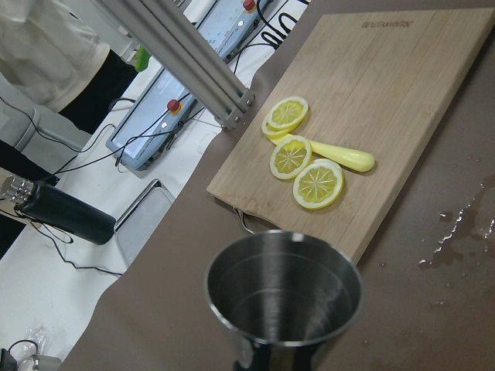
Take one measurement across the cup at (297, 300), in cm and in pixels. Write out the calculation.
Real span ≈ 6.4 cm
Edges: (207, 300), (360, 300)
Span in pixels = 360 - 207 = 153 px
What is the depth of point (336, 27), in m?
0.520
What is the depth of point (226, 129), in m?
0.566
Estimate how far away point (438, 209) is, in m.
0.336
